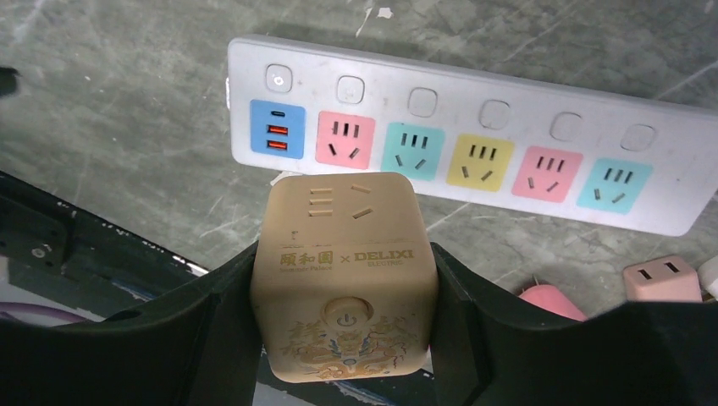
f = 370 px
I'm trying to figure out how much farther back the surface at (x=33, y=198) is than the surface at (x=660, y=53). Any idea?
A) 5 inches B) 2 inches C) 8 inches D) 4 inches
D)
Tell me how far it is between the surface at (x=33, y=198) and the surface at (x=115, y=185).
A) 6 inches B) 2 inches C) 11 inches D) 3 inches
D)
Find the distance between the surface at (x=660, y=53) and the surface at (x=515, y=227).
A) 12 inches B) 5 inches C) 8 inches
B)
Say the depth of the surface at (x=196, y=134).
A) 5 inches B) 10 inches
B)
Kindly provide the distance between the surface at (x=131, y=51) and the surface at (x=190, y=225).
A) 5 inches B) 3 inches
A)
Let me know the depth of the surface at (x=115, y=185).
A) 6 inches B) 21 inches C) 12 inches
C)
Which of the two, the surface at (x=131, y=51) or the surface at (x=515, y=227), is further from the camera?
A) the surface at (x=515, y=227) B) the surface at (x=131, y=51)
A)
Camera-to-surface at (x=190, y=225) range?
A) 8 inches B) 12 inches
B)
